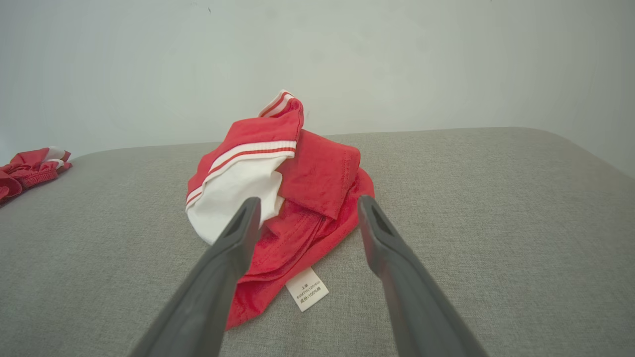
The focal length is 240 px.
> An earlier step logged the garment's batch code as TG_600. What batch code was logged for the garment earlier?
TG_600
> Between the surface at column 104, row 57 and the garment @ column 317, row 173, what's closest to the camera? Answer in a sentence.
The nearer one is the garment @ column 317, row 173.
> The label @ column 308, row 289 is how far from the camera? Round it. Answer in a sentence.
It's 19 centimetres away.
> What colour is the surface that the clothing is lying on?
The surface is grey.
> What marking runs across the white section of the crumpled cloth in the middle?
A thin stripe runs along near its upper edge.
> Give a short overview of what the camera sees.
A crumpled piece of clothing lies on a fabric-like surface in front of a pale wall, with a small tag sticking out of it. Another piece of similar cloth is partly visible at the left edge. Two dark gripper fingers reach in from the bottom of the view.
